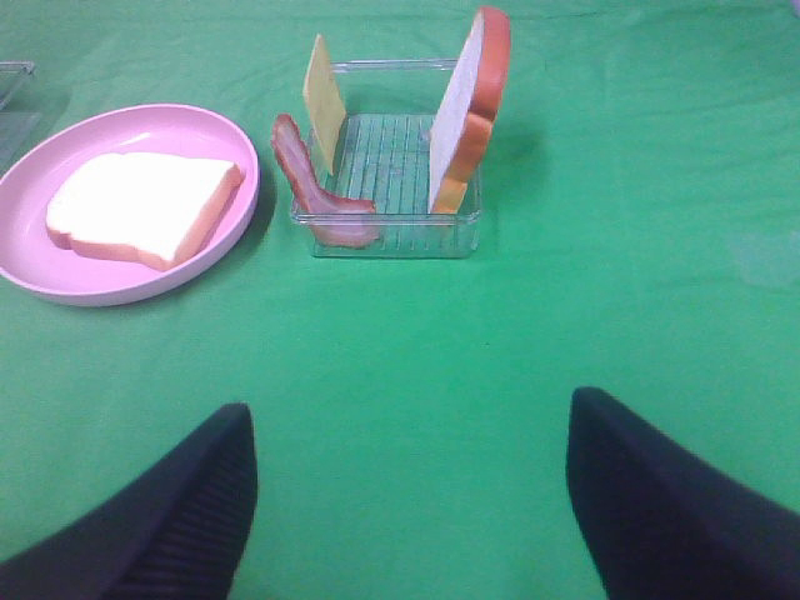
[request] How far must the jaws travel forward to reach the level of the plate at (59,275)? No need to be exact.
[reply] roughly 0.34 meters
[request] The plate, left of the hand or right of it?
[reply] left
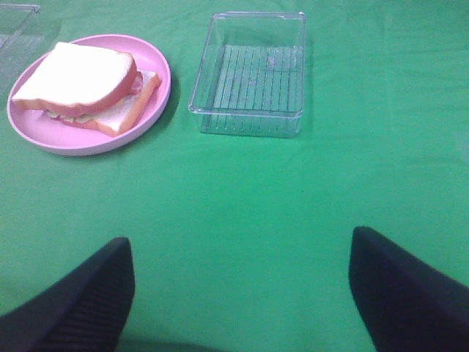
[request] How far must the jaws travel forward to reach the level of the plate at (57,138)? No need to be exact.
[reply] roughly 0.35 meters
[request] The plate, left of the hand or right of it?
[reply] left
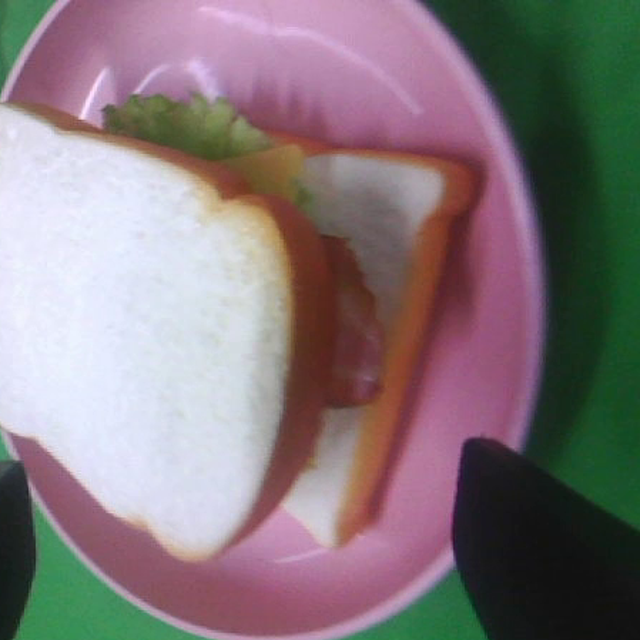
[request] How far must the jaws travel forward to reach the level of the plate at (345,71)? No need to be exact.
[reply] roughly 0.12 meters
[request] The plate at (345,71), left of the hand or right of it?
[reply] right
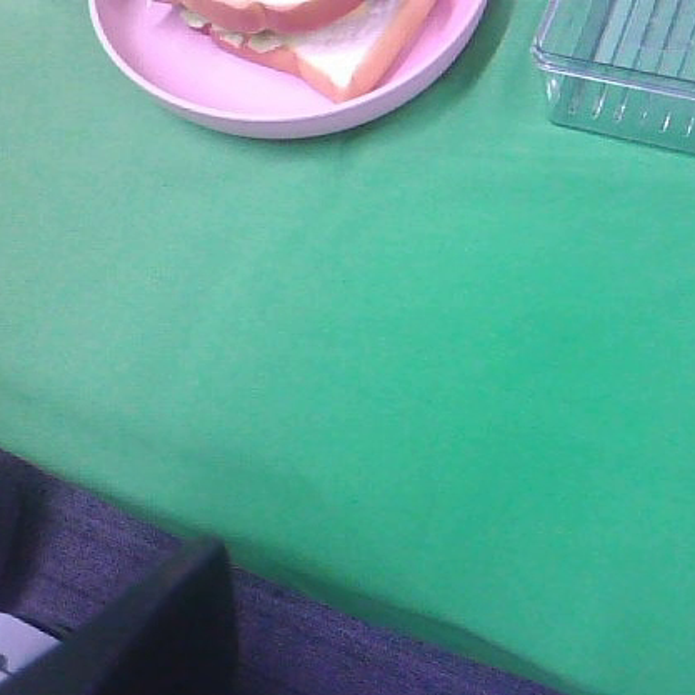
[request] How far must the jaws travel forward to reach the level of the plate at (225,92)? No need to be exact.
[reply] roughly 0.35 meters
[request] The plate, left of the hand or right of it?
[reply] left
